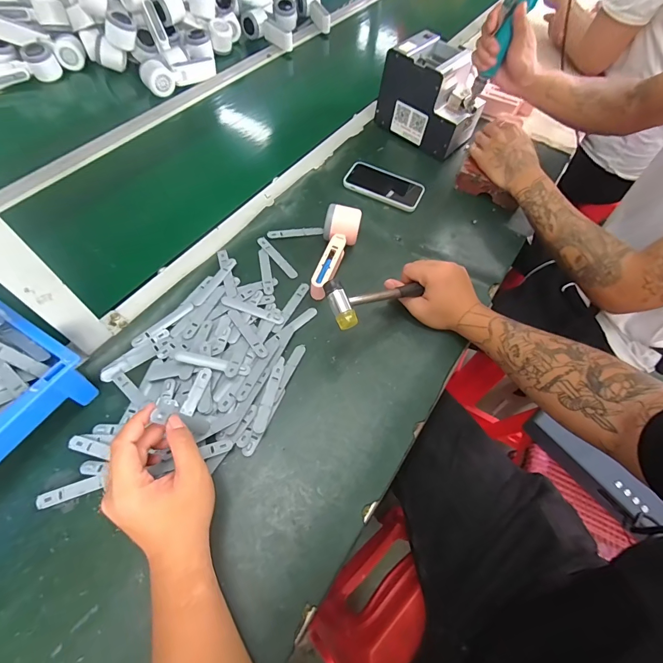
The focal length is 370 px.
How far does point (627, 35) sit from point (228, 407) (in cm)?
126.5

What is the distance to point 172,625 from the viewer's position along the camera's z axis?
301mm

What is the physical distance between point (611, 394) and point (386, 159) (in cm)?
59.5

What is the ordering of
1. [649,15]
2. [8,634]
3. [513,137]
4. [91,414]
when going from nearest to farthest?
[8,634]
[91,414]
[513,137]
[649,15]

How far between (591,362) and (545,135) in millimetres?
681

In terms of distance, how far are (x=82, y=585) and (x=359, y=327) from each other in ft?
1.41

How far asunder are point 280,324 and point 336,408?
0.479ft

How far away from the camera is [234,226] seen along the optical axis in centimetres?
61.5

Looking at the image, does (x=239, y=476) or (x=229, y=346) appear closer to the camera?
(x=239, y=476)

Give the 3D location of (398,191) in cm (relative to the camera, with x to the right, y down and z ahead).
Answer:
(12.6, -26.2, 68.6)

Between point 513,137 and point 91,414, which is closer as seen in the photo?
point 91,414

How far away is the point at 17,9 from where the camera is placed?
775mm

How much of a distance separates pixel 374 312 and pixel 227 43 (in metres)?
0.85

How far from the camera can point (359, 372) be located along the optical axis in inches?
19.86

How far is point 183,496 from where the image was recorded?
1.088 ft

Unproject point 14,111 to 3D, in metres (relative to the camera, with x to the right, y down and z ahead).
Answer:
(-0.723, -0.501, 0.832)

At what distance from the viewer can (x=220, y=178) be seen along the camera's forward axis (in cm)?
110.2

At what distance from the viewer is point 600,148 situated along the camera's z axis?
101.5 cm

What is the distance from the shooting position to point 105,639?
0.35 m

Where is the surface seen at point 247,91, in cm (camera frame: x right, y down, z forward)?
(-23.6, -67.5, 102.9)

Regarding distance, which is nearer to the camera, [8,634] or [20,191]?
[8,634]

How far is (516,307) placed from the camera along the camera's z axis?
2.760 ft

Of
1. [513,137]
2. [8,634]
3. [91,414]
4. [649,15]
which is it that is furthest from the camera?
[649,15]
